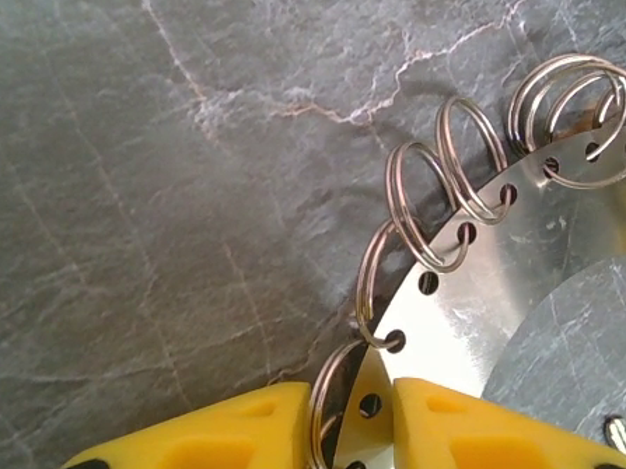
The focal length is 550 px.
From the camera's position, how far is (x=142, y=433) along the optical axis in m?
0.075

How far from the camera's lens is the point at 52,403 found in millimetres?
80

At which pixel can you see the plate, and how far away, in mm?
(538, 241), 108 mm

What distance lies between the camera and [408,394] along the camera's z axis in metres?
0.085

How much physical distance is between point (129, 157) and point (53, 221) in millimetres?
13

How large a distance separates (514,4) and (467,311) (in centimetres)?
5.9

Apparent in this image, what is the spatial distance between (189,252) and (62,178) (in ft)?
0.067

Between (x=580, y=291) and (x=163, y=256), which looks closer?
(x=163, y=256)

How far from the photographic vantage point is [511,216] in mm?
104

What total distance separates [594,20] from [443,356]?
0.250 feet

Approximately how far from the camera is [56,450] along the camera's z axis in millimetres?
81

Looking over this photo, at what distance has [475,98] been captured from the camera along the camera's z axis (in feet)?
0.329

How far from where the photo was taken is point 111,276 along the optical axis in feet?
0.262

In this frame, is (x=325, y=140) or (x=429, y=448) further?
(x=325, y=140)

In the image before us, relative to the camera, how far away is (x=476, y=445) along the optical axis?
0.073 m

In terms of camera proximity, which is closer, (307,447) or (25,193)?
(25,193)

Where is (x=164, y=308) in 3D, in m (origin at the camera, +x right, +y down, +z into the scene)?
(-0.022, 0.011, 0.084)

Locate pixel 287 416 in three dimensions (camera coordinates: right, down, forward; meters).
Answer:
(-0.003, 0.025, 0.079)
